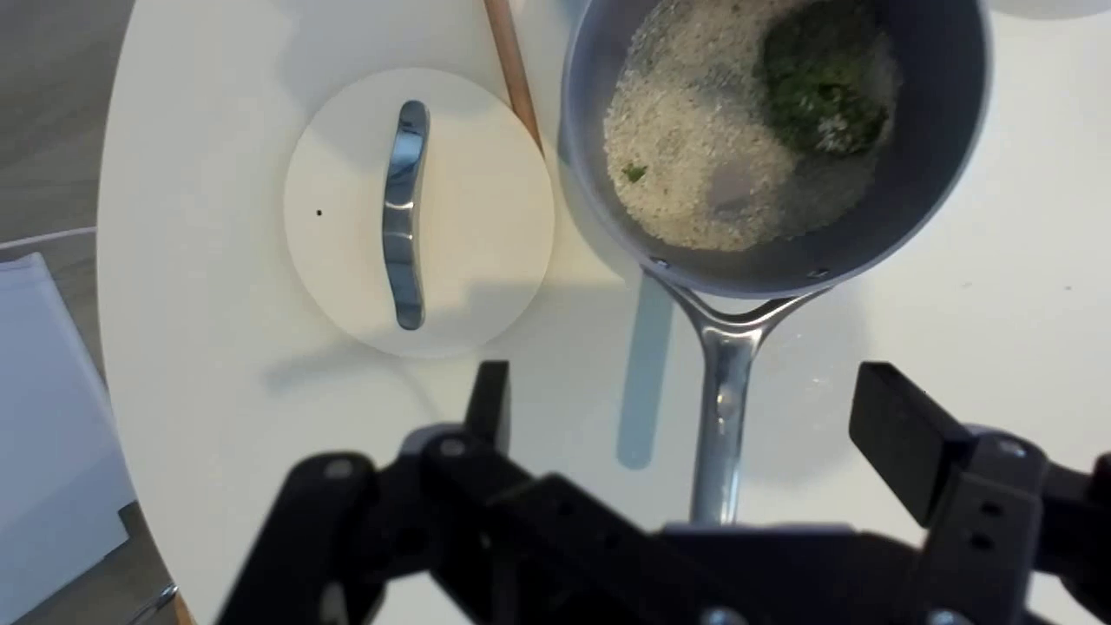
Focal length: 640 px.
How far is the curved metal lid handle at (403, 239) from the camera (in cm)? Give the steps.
True size ≈ 15.8 cm
Opposite edges: (401, 326), (407, 101)
Size in pixels = √((407 − 401)² + (326 − 101)²) = 225 px
Distance = focal length × true size / size in pixels = 640 × 15.8 / 225 = 44.9 cm
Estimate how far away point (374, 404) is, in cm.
49.2
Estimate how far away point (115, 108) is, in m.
0.48
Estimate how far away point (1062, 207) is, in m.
0.41
